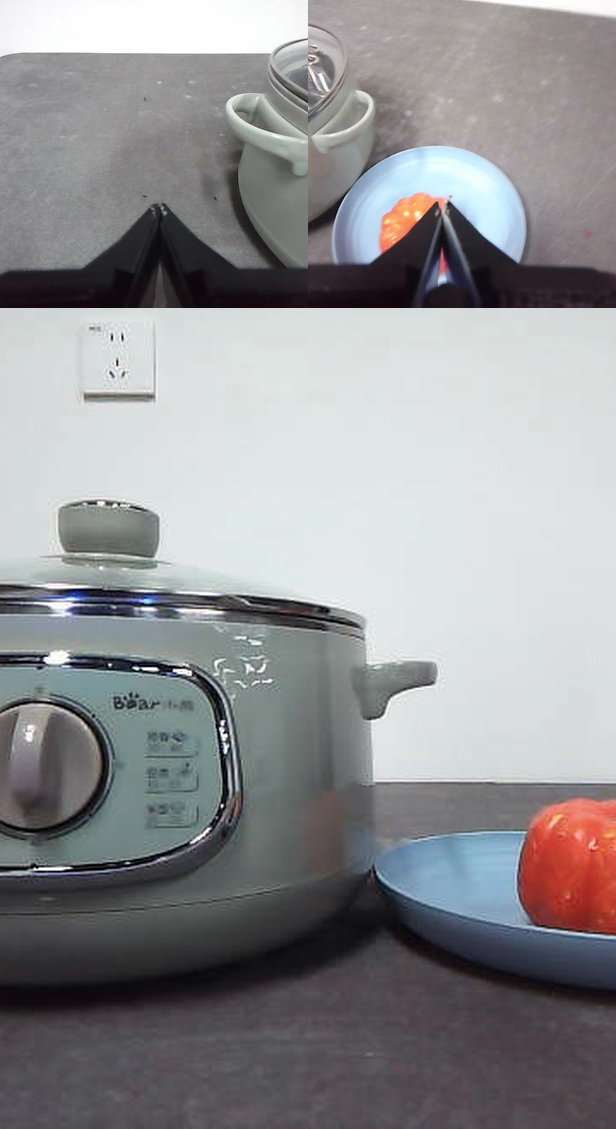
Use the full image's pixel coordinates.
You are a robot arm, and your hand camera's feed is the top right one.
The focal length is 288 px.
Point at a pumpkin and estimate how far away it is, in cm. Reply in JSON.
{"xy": [402, 218], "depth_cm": 27.2}
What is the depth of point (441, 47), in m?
0.574
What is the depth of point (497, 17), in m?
0.645
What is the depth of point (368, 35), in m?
0.620
